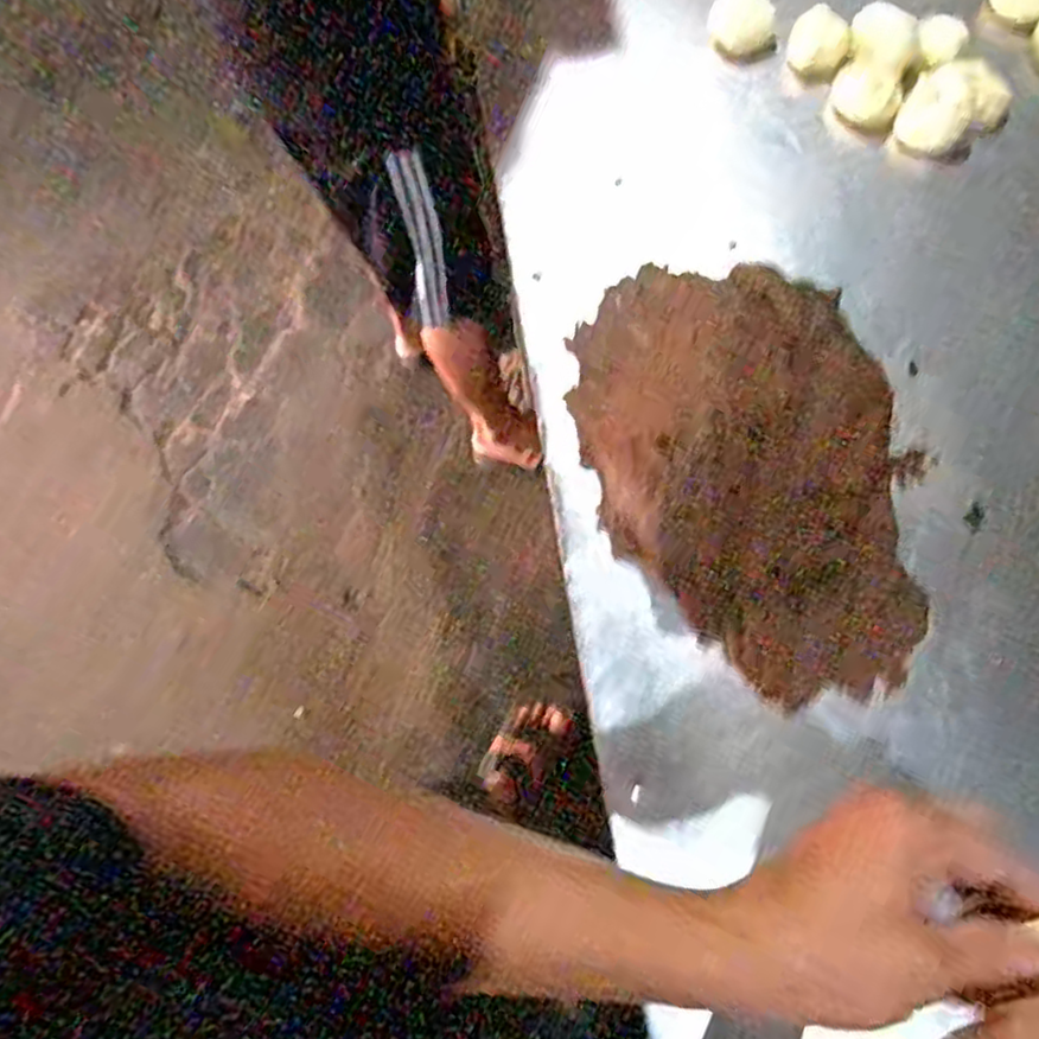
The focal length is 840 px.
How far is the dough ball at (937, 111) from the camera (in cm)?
71.6
